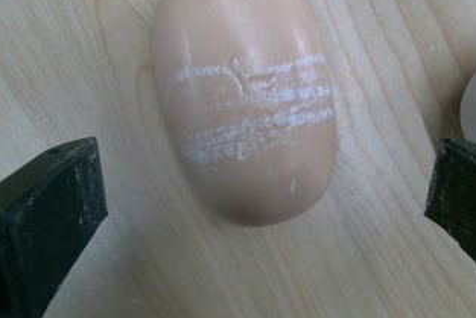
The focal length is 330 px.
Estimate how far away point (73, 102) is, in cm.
12.5
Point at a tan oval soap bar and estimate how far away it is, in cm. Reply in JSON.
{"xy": [244, 70], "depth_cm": 10.1}
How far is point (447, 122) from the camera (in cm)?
14.1
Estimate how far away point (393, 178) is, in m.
0.143
